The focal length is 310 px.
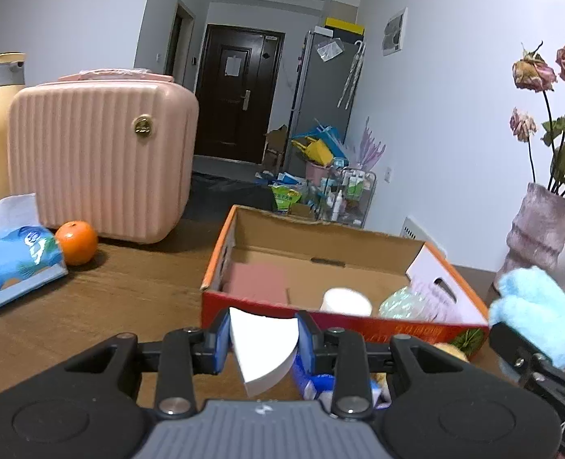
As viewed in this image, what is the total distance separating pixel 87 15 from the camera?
5.882ft

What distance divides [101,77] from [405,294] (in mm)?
524

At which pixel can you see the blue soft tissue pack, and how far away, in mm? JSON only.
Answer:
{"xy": [10, 263], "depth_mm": 231}

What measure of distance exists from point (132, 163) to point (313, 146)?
2.33m

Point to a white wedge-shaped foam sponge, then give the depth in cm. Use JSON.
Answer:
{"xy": [263, 347], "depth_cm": 12.3}

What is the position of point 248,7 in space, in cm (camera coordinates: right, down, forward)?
(-45.5, -331.2, 365.1)

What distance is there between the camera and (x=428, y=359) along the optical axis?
0.278 ft

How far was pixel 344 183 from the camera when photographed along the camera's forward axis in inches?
76.50

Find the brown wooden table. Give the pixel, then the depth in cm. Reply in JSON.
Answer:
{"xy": [124, 296], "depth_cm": 31.3}

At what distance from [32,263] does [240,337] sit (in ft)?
0.96

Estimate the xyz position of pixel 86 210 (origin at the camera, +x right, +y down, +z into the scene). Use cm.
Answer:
(-28.3, -3.1, 37.5)

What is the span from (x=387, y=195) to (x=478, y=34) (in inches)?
43.77

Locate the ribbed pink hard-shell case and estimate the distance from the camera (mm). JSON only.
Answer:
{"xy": [104, 162], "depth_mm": 352}

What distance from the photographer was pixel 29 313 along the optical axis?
0.24 metres

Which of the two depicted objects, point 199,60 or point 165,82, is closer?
point 165,82

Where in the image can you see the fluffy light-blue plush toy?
[536,308]

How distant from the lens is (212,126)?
14.564 feet

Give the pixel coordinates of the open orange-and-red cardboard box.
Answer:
[348,321]

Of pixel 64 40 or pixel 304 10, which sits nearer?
pixel 64 40

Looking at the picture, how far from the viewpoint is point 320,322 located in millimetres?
258

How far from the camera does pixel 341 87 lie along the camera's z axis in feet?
8.86

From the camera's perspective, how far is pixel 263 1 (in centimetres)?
357.5
